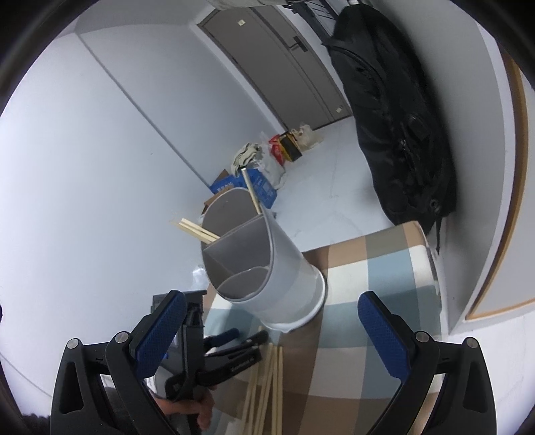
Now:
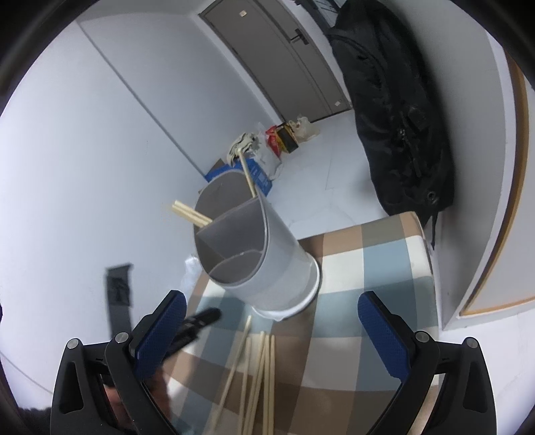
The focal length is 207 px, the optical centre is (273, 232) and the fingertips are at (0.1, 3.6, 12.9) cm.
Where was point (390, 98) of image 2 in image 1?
[390, 109]
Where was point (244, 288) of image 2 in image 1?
[252, 303]
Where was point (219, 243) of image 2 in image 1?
[227, 259]
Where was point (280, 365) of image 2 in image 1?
[288, 375]
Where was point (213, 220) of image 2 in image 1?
[220, 237]
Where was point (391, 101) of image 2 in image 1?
[391, 112]
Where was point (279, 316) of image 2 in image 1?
[286, 328]
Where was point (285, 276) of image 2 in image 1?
[291, 289]
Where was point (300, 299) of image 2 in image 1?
[307, 311]
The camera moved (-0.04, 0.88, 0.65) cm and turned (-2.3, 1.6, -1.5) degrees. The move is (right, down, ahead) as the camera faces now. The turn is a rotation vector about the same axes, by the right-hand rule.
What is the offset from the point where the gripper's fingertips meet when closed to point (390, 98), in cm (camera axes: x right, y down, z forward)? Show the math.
In image 1: (390, 109)
Lens distortion: too large to triangulate
Depth by eye: about 19.3 cm
Right of the camera: about 15.1 cm
Down from the camera: about -17.4 cm
From the fingertips = (right, down, depth) - fingertips = (15.1, -17.4, 19.3) - (0.1, 3.6, 12.9) = (15.0, -21.0, 6.4) cm
Between the fingers? no
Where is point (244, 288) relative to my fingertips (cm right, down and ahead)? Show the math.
In image 1: (252, 303)
Lens distortion: small
Corrected for the turn = (252, 303) rotated by (2.3, -1.6, 1.5) degrees = (245, 293)
Shift in y = 293 - 288 = 5 px, too small to triangulate
Depth by eye: about 21.5 cm
Right of the camera: about -3.2 cm
Down from the camera: about 6.0 cm
From the fingertips = (right, down, depth) - fingertips = (-3.2, 6.0, 21.5) - (0.1, 3.6, 12.9) = (-3.3, 2.4, 8.6) cm
Between the fingers? no
